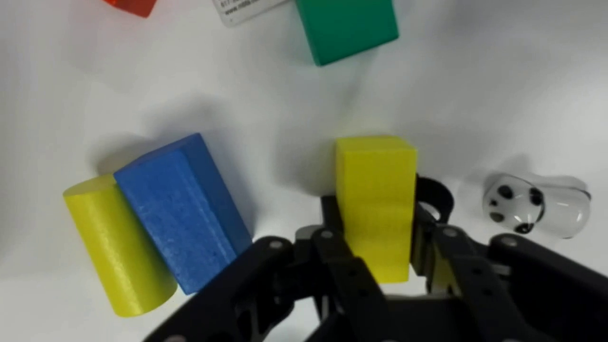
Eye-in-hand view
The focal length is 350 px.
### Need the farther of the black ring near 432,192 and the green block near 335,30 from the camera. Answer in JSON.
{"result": "black ring"}

